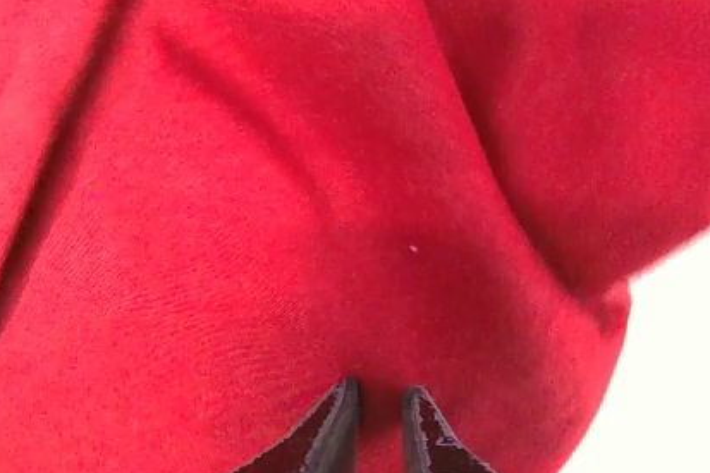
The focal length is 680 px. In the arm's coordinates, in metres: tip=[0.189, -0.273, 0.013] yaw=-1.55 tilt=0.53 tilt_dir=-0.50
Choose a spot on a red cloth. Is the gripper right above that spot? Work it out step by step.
Red cloth: at (282, 150)
Going straight down, the gripper lands at: (373, 389)
Gap right in the image ≈ -0.016 m
Gap up in the image ≈ 0.052 m
Image right, in the arm's axes = (cos(yaw), sin(yaw)) = (cos(-1.55), sin(-1.55)) = (0.021, -1.000)
Image up, in the arm's axes = (-sin(yaw), cos(yaw)) = (1.000, 0.021)
Move = gap right × image right + gap up × image up = -0.016 × (0.021, -1.000) + 0.052 × (1.000, 0.021) = (0.052, 0.017) m
Goal = tip + move = (0.189, -0.273) + (0.052, 0.017) = (0.241, -0.256) m
Distance to move = √(0.052² + 0.017²) = 0.055 m
Lined up (within 0.02 m)? 0.055 ≥ 0.02, so no
